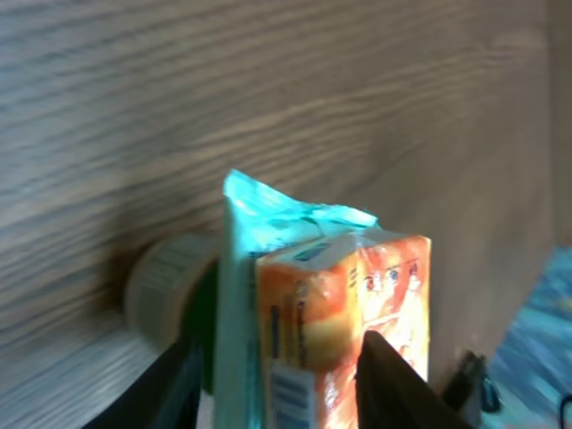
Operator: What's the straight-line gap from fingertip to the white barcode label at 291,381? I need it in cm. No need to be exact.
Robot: 1
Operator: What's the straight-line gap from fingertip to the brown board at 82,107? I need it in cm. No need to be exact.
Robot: 14
